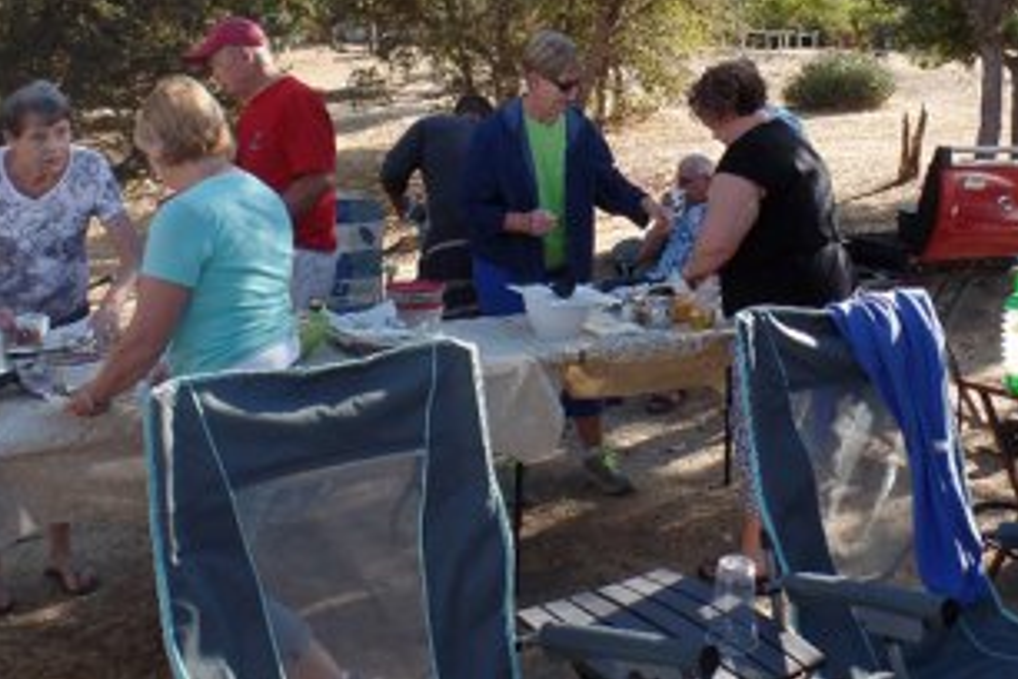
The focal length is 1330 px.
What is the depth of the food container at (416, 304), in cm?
353.1
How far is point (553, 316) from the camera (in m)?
3.54
